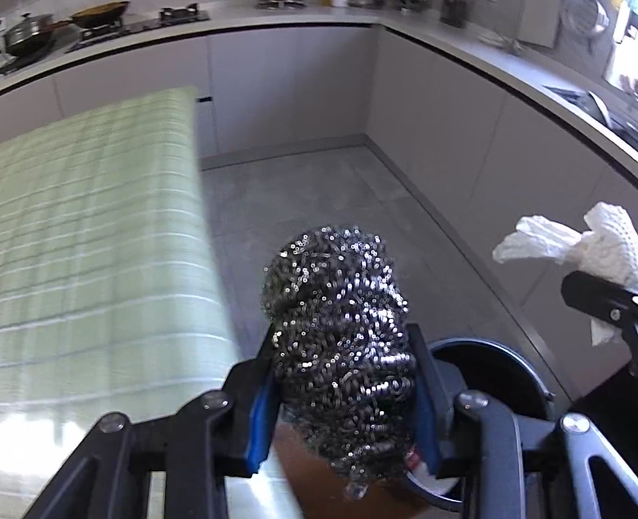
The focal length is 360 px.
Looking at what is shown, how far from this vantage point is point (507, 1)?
1246 millimetres

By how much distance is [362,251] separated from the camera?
109mm

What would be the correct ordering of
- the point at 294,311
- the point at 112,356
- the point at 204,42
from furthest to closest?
the point at 204,42 > the point at 112,356 > the point at 294,311

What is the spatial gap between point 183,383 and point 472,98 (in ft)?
4.301

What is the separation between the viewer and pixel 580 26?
0.946m

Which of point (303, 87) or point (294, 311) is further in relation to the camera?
point (303, 87)

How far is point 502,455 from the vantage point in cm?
5.5

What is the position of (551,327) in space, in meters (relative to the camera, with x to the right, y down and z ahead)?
(0.820, 0.251, 1.040)

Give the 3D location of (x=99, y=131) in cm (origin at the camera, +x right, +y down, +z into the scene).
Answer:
(-31.9, -17.9, 41.3)

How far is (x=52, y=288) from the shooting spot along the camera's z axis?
0.231 m

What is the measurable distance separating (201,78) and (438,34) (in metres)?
1.098

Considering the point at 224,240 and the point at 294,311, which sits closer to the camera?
the point at 294,311

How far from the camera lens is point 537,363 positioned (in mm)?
1103

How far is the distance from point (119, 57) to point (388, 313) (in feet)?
5.488

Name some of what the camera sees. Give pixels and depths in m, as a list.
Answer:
- steel wool scourer (338, 330): 0.093 m

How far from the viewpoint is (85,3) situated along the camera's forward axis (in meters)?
1.245

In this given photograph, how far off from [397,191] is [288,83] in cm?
79.3

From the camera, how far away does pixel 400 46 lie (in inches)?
55.43
